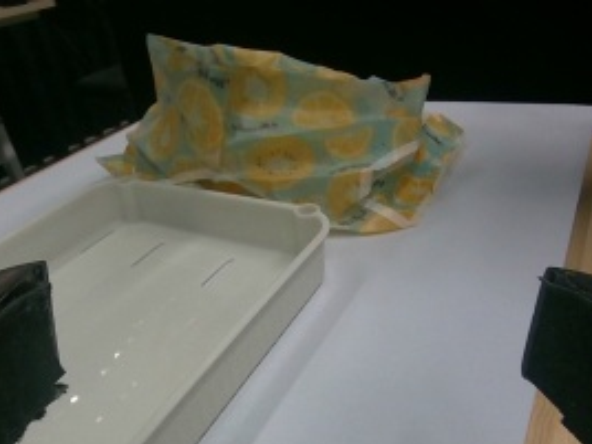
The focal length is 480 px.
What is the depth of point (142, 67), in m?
1.233
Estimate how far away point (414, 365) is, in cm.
23.8
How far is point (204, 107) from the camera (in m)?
0.339
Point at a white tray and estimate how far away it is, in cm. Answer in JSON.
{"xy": [188, 266], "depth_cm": 33.2}
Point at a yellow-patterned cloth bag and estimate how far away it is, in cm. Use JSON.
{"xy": [266, 127], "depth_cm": 32.9}
